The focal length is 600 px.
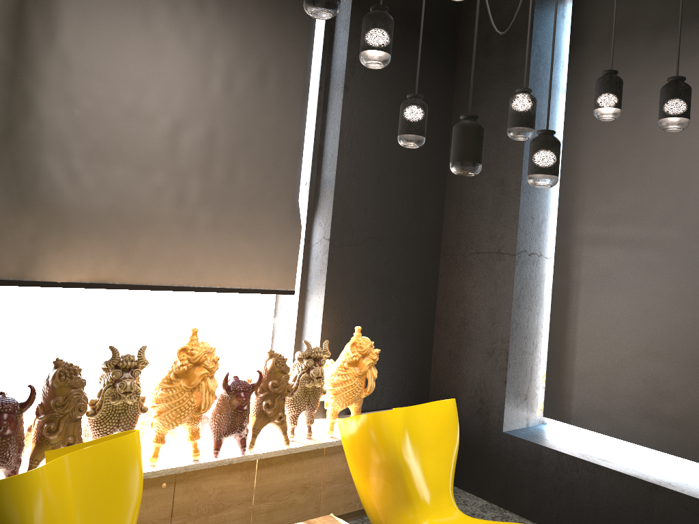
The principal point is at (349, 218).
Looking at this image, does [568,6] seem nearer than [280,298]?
No

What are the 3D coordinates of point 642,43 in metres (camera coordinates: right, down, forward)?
(1.99, -1.19, 4.09)

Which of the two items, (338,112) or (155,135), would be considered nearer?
(155,135)

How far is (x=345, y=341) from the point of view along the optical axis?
4.08 meters

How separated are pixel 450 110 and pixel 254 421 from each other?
279 centimetres

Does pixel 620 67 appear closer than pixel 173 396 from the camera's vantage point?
No

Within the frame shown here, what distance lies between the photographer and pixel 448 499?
2997 mm

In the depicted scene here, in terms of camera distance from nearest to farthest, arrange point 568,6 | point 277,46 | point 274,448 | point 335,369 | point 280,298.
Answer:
point 274,448
point 335,369
point 277,46
point 280,298
point 568,6

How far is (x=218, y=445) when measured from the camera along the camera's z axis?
9.99 ft

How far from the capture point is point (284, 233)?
4007 mm

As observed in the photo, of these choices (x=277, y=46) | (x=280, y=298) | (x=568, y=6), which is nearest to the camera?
(x=277, y=46)

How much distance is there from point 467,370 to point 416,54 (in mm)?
2359

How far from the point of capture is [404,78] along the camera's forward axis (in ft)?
14.5

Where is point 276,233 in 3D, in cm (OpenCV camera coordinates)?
(-48, 10, 397)

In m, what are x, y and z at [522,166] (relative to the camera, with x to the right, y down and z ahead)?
(1.21, -0.36, 4.21)

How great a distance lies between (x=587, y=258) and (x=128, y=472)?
3.28m

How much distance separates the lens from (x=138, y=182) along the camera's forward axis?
133 inches

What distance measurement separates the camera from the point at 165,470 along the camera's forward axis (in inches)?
111

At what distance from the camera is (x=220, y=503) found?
10.0 feet

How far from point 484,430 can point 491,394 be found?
10.2 inches

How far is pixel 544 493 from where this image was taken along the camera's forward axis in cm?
383

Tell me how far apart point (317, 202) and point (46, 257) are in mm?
1725

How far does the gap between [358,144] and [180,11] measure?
1.40 meters
